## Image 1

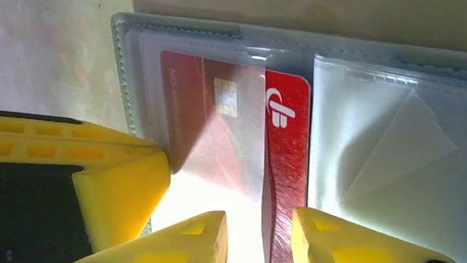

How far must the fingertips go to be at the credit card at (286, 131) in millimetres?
25 mm

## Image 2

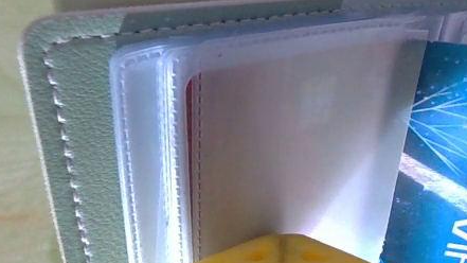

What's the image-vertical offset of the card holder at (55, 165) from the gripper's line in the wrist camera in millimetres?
up by 29 mm

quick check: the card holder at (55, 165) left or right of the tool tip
left

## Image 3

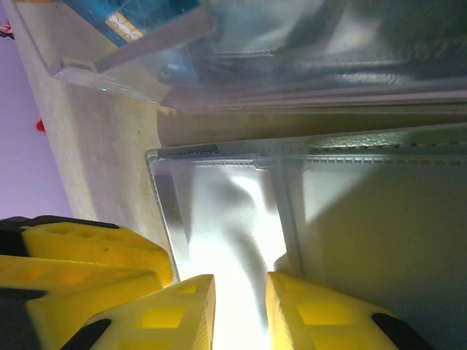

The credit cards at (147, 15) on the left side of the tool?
yes

